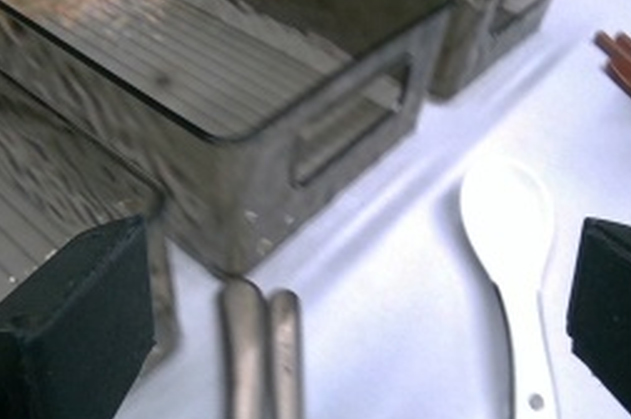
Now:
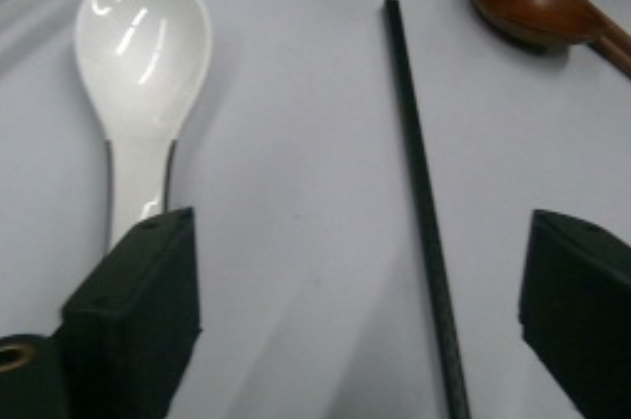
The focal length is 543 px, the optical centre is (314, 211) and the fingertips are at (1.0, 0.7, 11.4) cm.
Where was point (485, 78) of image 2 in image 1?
out of view
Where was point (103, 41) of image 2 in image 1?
[481, 206]
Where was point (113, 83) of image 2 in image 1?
[491, 238]
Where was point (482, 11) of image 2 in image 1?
out of view
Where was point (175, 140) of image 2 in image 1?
[539, 291]
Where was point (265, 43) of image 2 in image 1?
[574, 217]
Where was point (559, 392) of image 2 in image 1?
out of view
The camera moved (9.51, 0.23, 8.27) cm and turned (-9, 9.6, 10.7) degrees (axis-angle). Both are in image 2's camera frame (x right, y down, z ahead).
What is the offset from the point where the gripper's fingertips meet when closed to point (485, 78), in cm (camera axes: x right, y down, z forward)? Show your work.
In image 1: out of view, so can't triangulate
Depth ≈ 20.3 cm
Right of the camera = (x − centre x) × depth ÷ focal length = (485 − 314) × 20.3 ÷ 543 = 6.4 cm
Down from the camera = (y − centre y) × depth ÷ focal length = (78 − 211) × 20.3 ÷ 543 = -5.0 cm
From the fingertips = (right, down, depth) − fingertips = (6.4, -5.0, 20.3) − (1.0, 0.7, 11.4) = (5.4, -5.7, 8.9) cm
Would the fingertips close on that exact spot? no
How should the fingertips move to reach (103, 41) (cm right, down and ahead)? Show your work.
In image 1: (481, 206)
Lens distortion: small
With the camera's turn undone = (481, 206) rotated by (9, -9.6, -10.7) degrees = (376, 100)
Disparity in x = 376 − 103 = 273 px
Pixels from centre = 376 − 314 = 62 px
Depth = (focal length × move right − pixels from centre × move ahead) ÷ disparity = (543 × 9.51 − 62 × 8.27) ÷ 273 = (5163.93 − 512.74) ÷ 273 = 4651.19 ÷ 273 = 17.0 cm
Right of the camera = (x − centre x) × depth ÷ focal length = (103 − 314) × 17.0 ÷ 543 = -6.6 cm
Down from the camera = (y − centre y) × depth ÷ focal length = (41 − 211) × 17.0 ÷ 543 = -5.3 cm
From the fingertips = (right, down, depth) − fingertips = (-6.6, -5.3, 17.0) − (1.0, 0.7, 11.4) = (-7.6, -6.0, 5.6) cm
Would the fingertips close on that exact spot? no
